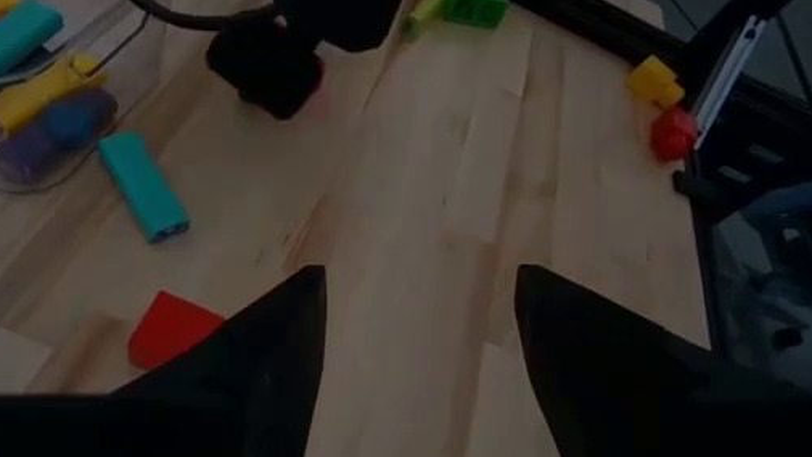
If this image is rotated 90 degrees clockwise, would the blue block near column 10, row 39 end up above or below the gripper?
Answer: Above.
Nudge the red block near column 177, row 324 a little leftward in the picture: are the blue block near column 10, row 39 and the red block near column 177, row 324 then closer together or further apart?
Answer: Closer together.
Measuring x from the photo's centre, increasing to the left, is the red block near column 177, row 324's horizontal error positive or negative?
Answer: Positive.
